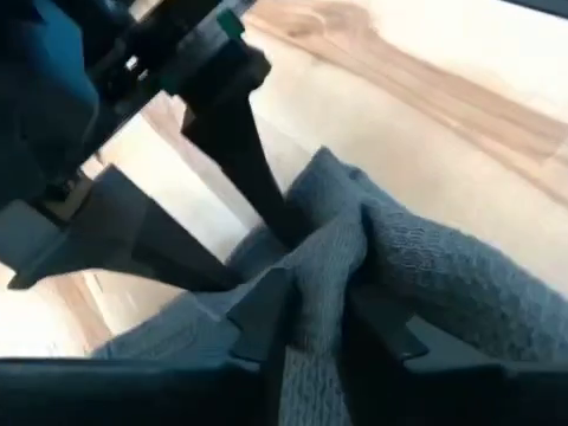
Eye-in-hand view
the point at (139,117) distance to camera	9.8 inches
the point at (365,253) depth value	4.3 inches
less depth (the point at (349,39) vs the point at (66,263))	the point at (66,263)
the point at (565,296) compared to the point at (193,197), nearer	the point at (565,296)
depth at the point at (391,323)	2.8 inches
point-to-point distance the point at (193,197)–the point at (365,253)	4.7 inches
true distance the point at (139,117) to the point at (565,296)	9.4 inches
